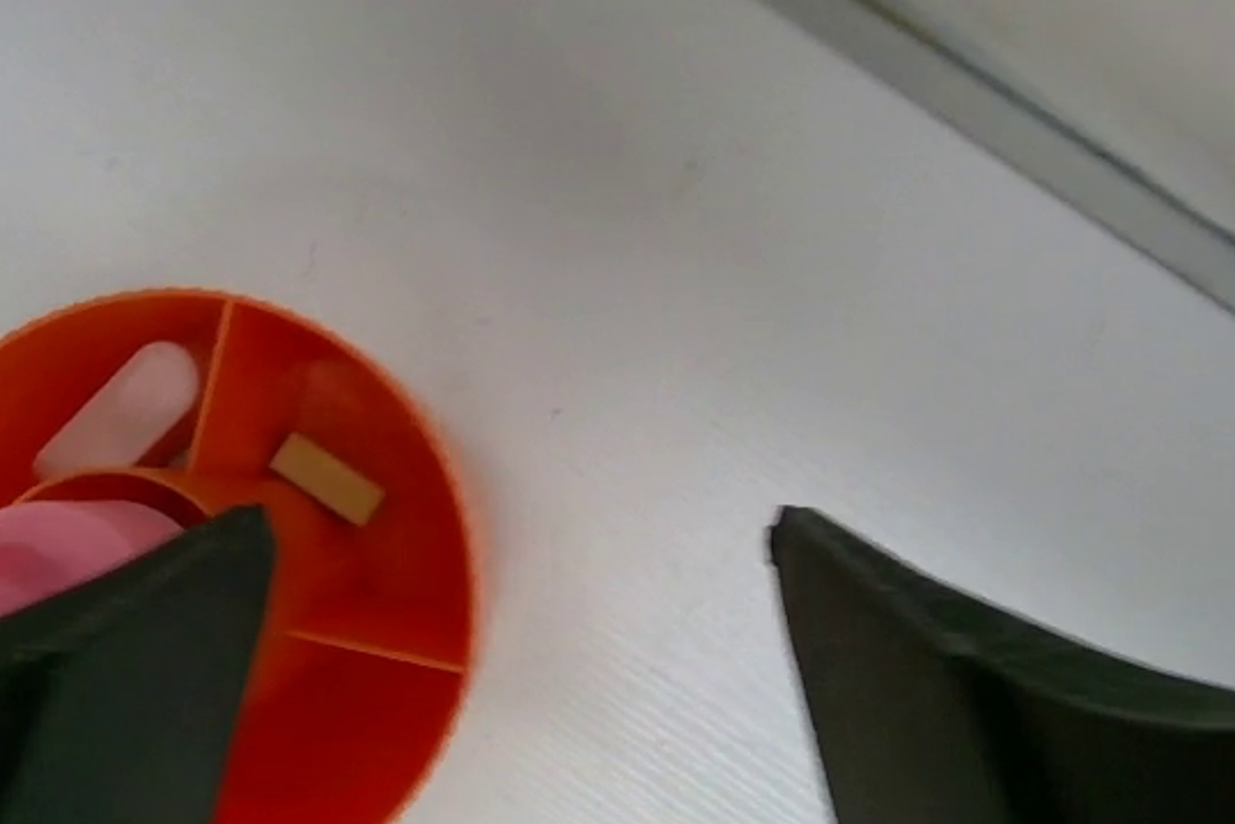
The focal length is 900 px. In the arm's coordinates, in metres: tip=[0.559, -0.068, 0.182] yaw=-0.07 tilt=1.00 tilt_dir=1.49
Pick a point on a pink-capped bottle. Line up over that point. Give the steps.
Pink-capped bottle: pixel (35, 552)
Spot straight below the gripper: (528, 525)
Gap right in the picture ≈ -0.084 m
Gap up in the picture ≈ -0.005 m
Picture right, in the arm's axes = (cos(yaw), sin(yaw)) = (cos(-0.07), sin(-0.07)) = (0.998, -0.070)
Picture up, in the arm's axes = (-sin(yaw), cos(yaw)) = (0.070, 0.998)
Move = gap right × picture right + gap up × picture up = -0.084 × (0.998, -0.070) + (-0.005) × (0.070, 0.998) = (-0.084, 0.001) m
New position = tip + move = (0.559, -0.068) + (-0.084, 0.001) = (0.475, -0.067) m
Distance to move = √((-0.084)² + 0.001²) = 0.084 m
Lined up to begin with (within 0.02 m)? 0.084 ≥ 0.02, so no
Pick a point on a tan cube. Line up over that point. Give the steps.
Tan cube: pixel (327, 478)
Spot straight below the gripper: (528, 525)
Gap right in the picture ≈ -0.055 m
Gap up in the picture ≈ 0.012 m
Picture right, in the arm's axes = (cos(yaw), sin(yaw)) = (cos(-0.07), sin(-0.07)) = (0.998, -0.070)
Picture up, in the arm's axes = (-sin(yaw), cos(yaw)) = (0.070, 0.998)
Move = gap right × picture right + gap up × picture up = -0.055 × (0.998, -0.070) + 0.012 × (0.070, 0.998) = (-0.054, 0.016) m
New position = tip + move = (0.559, -0.068) + (-0.054, 0.016) = (0.505, -0.052) m
Distance to move = √((-0.054)² + 0.016²) = 0.056 m
Lined up to begin with (within 0.02 m)? 0.056 ≥ 0.02, so no
